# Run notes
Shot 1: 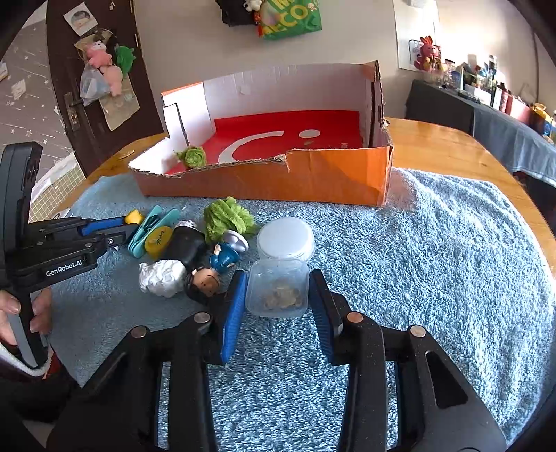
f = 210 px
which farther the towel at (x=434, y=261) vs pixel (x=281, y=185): pixel (x=281, y=185)
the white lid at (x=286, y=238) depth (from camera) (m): 0.140
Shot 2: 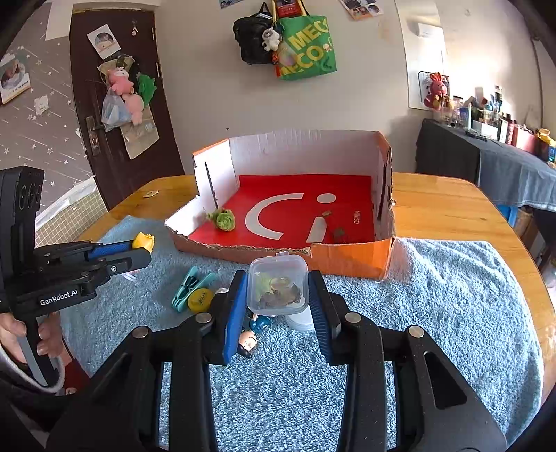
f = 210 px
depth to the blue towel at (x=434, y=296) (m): 0.161
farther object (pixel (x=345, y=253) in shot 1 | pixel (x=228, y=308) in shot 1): pixel (x=345, y=253) in shot 1
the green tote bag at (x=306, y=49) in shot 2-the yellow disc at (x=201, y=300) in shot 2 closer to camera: yellow disc
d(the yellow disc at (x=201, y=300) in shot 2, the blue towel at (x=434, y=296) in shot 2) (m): 0.235
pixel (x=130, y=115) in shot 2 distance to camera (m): 1.017
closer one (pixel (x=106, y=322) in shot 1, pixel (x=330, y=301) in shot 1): pixel (x=330, y=301) in shot 1
